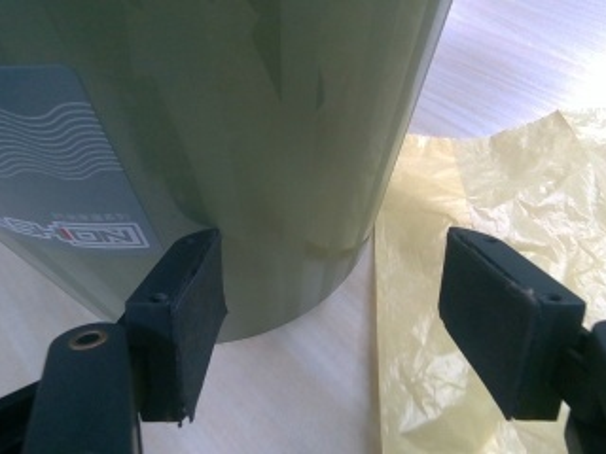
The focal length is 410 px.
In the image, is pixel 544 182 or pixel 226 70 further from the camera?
pixel 544 182

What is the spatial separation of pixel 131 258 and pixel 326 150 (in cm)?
5.9

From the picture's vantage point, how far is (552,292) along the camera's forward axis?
0.237 feet

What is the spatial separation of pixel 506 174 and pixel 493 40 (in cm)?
14.7

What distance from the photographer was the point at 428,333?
0.174 meters

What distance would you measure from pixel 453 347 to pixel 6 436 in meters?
0.155

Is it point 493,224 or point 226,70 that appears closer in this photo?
point 226,70

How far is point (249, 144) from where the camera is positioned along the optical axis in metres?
0.092

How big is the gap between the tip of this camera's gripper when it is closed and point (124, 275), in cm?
5.9

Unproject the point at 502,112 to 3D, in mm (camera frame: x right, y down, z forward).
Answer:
(127, -73, 263)

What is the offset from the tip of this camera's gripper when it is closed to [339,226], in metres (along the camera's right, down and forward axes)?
(0.006, -0.009, 0.030)

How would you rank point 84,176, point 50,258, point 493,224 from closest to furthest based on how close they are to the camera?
point 84,176 → point 50,258 → point 493,224

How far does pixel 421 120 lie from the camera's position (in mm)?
258

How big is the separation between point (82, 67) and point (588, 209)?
23.6cm

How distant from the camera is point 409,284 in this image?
0.188 meters

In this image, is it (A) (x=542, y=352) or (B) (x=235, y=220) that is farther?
(B) (x=235, y=220)

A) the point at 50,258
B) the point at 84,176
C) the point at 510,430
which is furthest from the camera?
the point at 510,430

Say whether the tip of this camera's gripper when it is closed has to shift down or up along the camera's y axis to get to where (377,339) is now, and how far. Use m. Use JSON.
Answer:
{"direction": "down", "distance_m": 0.039}

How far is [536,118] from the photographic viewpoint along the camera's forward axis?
26.0cm

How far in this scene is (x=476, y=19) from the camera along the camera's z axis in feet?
1.101

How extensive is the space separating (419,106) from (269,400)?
0.200 meters

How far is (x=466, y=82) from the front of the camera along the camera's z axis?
0.926 ft

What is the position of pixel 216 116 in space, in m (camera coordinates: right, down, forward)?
(-0.018, -0.023, 0.084)

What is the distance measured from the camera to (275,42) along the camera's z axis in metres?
0.076

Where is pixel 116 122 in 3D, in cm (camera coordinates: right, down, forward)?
(-3.7, -2.1, 8.0)

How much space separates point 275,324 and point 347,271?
0.040 m

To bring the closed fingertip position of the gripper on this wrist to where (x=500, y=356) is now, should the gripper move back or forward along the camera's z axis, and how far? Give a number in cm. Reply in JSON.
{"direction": "back", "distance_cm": 3.4}
